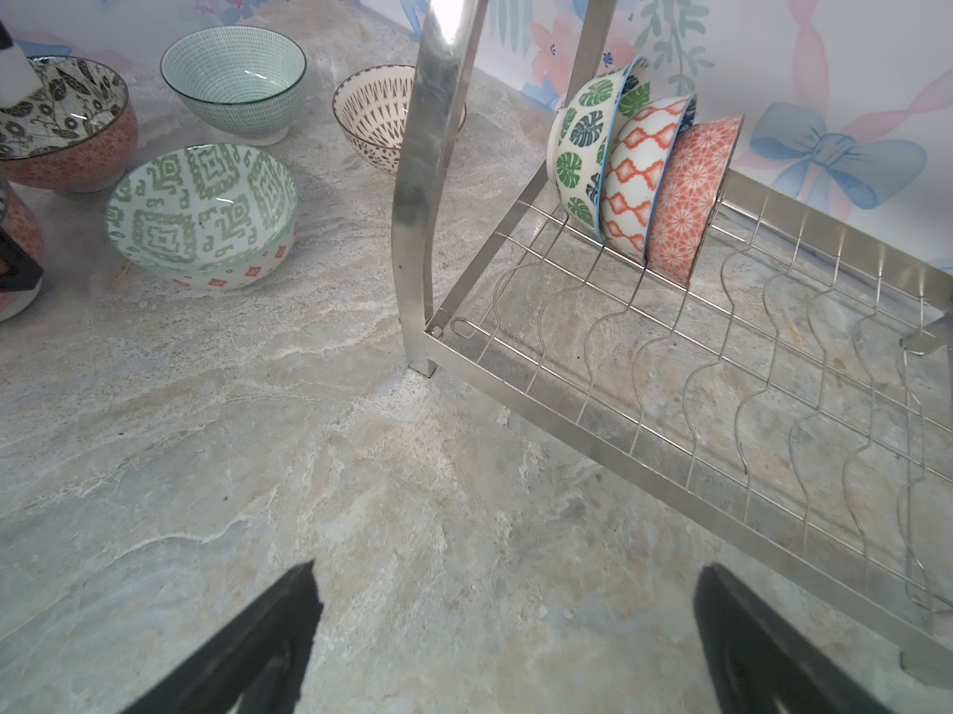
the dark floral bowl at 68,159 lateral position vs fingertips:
31.2 cm to the left
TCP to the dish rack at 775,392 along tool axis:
22.8 cm
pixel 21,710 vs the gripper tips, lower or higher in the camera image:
lower
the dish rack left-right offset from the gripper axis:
23.2 cm to the right
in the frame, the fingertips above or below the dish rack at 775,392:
below
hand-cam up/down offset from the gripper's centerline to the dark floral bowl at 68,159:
7.8 cm up
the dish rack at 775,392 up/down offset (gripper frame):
9.2 cm down
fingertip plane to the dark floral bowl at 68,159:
25.8 cm
